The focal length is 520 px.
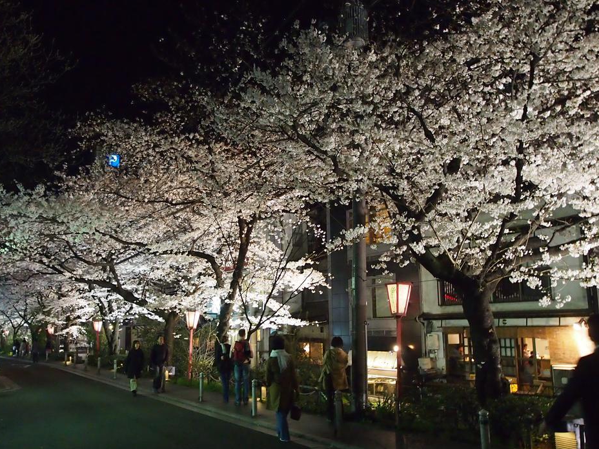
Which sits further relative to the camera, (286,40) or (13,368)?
(13,368)

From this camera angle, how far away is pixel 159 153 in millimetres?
18317

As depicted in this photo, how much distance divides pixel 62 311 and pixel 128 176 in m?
25.6

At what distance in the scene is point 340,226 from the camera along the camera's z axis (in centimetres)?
2626

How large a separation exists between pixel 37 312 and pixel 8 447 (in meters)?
40.9

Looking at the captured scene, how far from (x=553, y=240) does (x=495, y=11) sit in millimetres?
9903

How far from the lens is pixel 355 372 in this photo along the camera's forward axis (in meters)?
11.6

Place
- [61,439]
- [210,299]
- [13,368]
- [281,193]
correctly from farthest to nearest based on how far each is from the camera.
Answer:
[13,368], [210,299], [281,193], [61,439]

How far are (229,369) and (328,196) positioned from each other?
20.0 feet

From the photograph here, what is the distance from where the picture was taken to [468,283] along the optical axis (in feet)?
33.8

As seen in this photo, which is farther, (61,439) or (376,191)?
(376,191)

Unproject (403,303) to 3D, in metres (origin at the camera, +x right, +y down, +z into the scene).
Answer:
(2.33, 1.78, 11.62)

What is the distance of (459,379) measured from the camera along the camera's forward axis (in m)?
19.6

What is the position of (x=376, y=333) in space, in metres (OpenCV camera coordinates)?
(3.52, 5.00, 23.61)

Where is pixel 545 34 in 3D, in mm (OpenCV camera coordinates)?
(4421, -3412, 9517)

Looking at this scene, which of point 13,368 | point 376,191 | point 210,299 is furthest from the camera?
point 13,368

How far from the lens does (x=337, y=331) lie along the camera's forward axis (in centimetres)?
2589

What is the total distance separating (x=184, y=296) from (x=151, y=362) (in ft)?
11.6

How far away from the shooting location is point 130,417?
12814mm

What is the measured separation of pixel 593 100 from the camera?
10535mm

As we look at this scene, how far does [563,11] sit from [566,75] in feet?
3.79

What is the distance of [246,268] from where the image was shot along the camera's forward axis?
875 inches

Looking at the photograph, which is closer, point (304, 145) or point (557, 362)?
point (304, 145)
